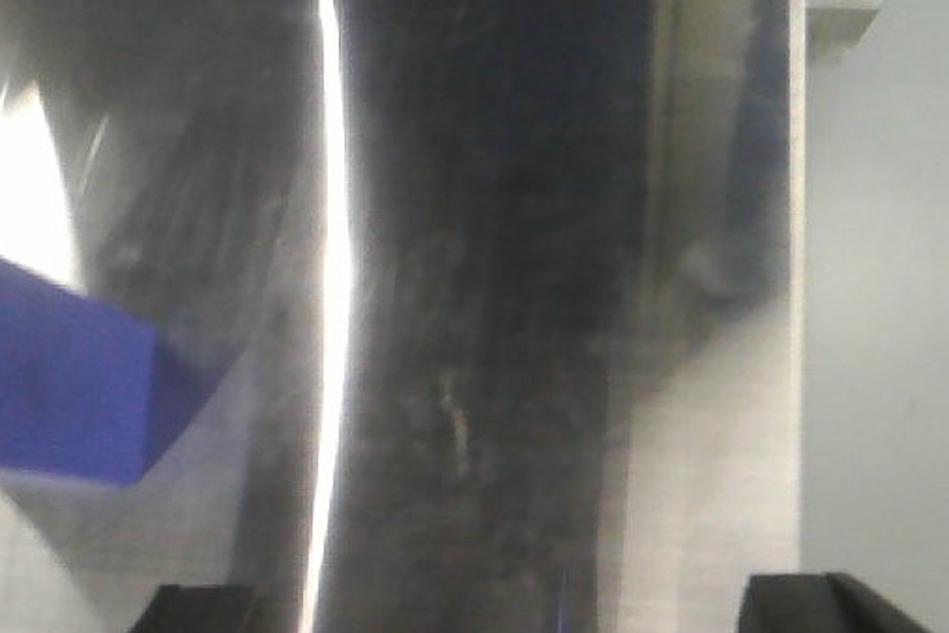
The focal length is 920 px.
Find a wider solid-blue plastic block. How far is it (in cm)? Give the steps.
Pixel: (29, 377)
Edges: (14, 470), (36, 278)
Size in pixels = √((36 − 14)² + (470 − 278)²) = 193 px
Physical size ≈ 4.3 cm
Distance = focal length × physical size ÷ size in pixels = 920 × 4.3 ÷ 193 = 20.5 cm
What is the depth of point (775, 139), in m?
0.25
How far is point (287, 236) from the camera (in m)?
0.26
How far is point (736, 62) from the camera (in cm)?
25.5
